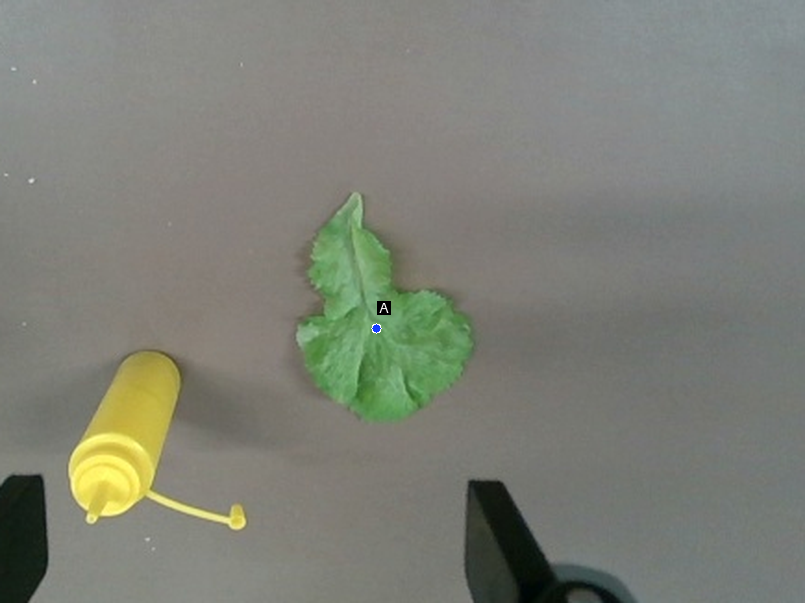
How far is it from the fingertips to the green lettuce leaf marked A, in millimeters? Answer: 361
